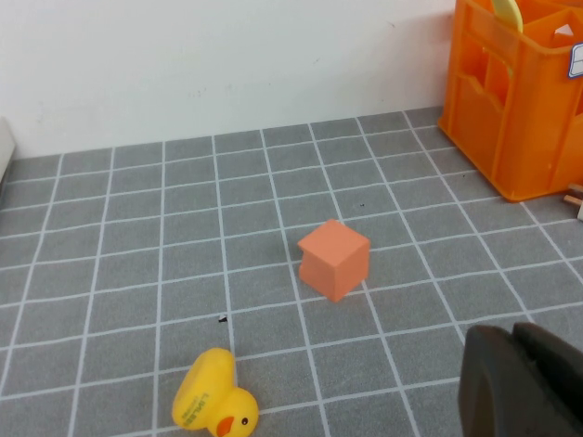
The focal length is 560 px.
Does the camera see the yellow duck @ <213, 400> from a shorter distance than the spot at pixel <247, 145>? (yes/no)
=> yes
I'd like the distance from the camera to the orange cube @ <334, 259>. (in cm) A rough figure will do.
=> I'd say 38 centimetres.
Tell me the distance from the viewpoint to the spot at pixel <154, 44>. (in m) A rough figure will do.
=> The depth is 0.51 metres.
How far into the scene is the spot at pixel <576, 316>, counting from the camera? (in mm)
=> It's roughly 375 millimetres from the lens.
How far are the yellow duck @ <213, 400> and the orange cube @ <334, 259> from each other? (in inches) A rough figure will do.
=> ~5 inches
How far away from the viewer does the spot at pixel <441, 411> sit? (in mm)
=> Maybe 328 millimetres.
